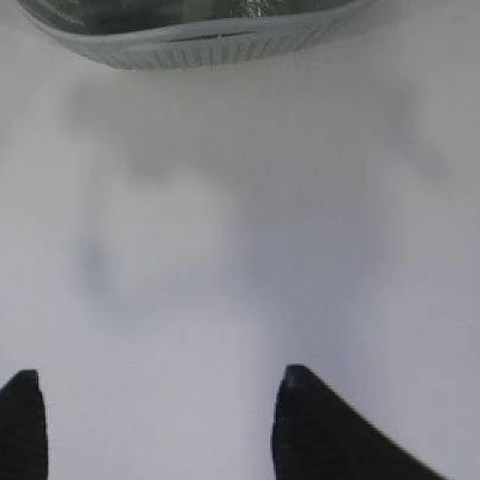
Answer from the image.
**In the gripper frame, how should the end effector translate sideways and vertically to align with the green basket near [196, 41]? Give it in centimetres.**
1.7 right and 5.7 up

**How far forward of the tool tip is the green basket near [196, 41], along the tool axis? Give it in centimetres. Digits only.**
12.9

